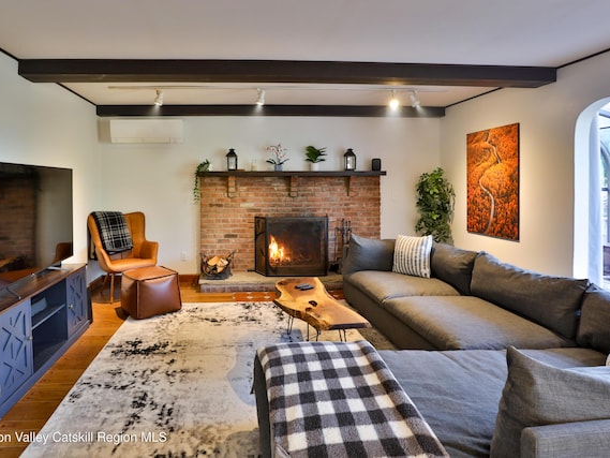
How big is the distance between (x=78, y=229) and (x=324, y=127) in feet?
10.9

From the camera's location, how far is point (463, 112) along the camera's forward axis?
205 inches

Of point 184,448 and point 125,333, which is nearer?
point 184,448

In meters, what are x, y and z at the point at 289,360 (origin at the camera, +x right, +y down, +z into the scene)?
(-0.06, 0.52, 1.61)

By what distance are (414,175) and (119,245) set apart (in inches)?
158

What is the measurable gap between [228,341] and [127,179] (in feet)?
10.4

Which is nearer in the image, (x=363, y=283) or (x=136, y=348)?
(x=136, y=348)

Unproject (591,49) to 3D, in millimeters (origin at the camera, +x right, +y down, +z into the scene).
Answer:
(2262, -1414, 3190)

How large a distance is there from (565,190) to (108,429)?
3.95 m

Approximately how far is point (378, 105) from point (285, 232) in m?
2.10

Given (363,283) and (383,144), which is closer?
(363,283)

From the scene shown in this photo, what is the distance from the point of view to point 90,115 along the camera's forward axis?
199 inches

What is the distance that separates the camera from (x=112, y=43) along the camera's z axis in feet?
9.96

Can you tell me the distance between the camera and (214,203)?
551cm

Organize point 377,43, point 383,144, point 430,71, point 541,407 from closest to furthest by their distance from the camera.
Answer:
point 541,407
point 377,43
point 430,71
point 383,144

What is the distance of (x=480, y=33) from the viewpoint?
288 centimetres

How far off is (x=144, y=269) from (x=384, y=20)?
3.21m

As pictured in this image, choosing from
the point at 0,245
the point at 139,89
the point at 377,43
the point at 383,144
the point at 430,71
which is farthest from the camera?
the point at 383,144

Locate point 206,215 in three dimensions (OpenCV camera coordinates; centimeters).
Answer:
(-133, -19, 550)

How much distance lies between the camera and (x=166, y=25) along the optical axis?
107 inches

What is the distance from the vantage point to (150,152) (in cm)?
543

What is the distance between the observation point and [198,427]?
2107 mm

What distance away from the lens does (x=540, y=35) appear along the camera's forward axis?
2.92 metres
